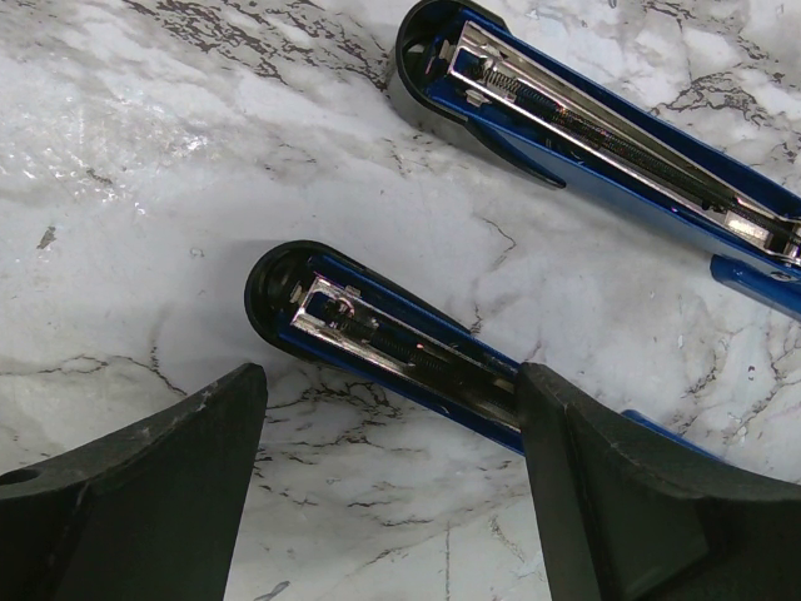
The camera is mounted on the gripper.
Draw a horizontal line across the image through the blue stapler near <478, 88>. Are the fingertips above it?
No.
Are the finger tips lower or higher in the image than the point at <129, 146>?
In the image, the finger tips appear lower than the point at <129, 146>.
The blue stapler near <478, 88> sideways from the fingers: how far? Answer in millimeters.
22 mm to the right to line up with the blue stapler near <478, 88>.
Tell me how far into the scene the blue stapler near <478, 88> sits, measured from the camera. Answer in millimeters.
Maybe 132 mm.
